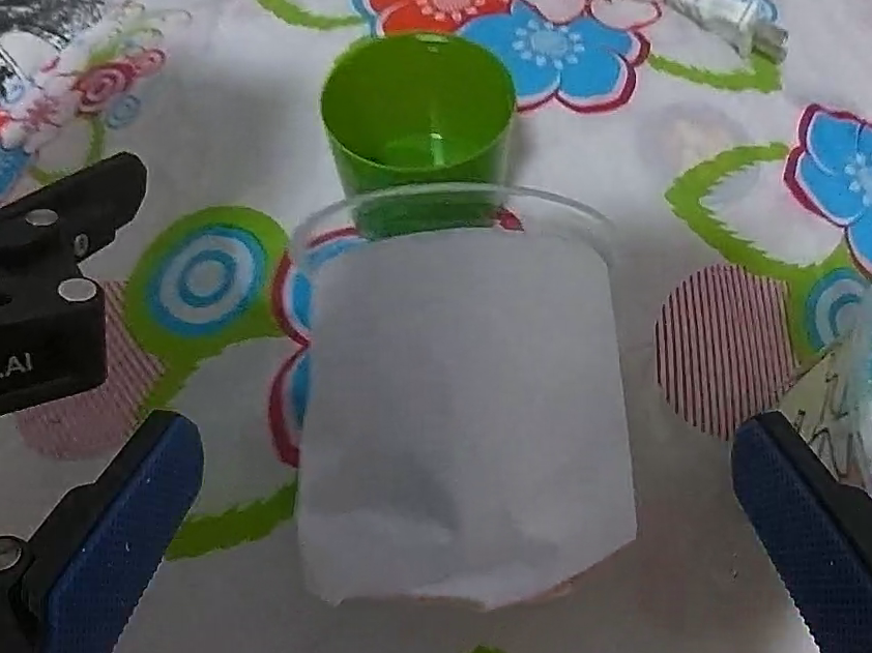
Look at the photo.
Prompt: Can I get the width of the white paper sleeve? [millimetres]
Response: 62 mm.

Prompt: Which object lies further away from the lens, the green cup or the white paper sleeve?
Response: The green cup.

